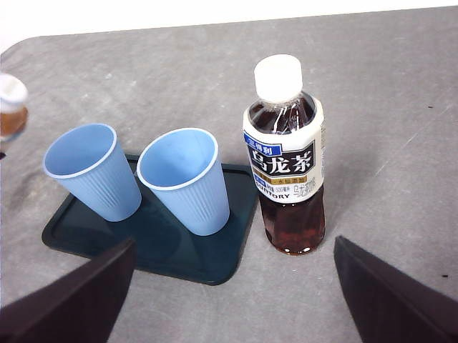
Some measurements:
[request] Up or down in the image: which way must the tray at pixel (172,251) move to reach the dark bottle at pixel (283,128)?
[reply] up
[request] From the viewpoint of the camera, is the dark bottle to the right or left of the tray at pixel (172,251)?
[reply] right
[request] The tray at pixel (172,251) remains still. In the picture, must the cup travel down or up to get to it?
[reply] down
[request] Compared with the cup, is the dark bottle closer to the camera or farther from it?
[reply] closer
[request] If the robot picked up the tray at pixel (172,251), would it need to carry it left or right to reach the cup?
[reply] left
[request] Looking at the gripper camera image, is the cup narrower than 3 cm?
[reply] no
